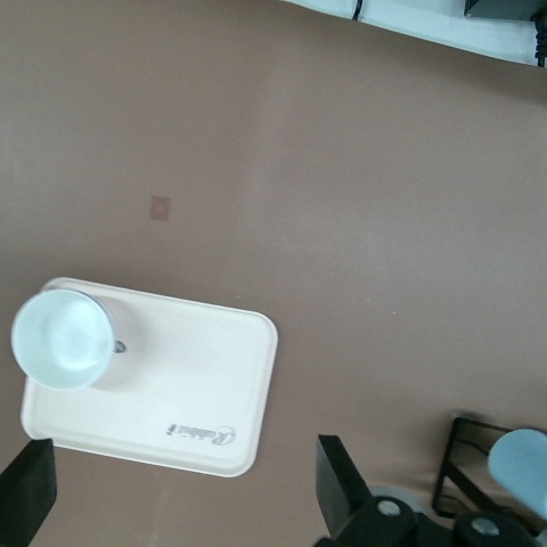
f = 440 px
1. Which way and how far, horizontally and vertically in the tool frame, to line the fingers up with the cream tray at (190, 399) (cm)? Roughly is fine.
The gripper should go 2 centimeters left and 13 centimeters down.
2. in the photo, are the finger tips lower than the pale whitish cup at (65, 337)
Yes.
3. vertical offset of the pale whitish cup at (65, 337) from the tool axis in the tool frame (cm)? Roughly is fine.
It's 5 centimeters down.
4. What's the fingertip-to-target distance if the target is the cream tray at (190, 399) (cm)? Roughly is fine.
About 42 centimeters straight-line.
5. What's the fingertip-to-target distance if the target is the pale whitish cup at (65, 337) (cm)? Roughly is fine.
About 43 centimeters straight-line.
